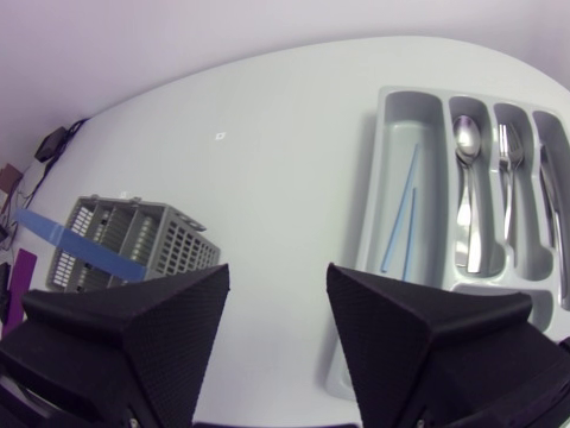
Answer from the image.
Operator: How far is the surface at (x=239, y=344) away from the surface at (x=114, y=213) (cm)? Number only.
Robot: 21.7
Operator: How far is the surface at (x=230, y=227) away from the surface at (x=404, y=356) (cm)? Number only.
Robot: 31.6
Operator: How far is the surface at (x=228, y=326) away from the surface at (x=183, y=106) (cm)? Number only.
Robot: 48.8
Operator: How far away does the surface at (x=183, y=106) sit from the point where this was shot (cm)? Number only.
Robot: 55.3
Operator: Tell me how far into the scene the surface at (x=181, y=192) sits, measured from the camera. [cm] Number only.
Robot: 42.0
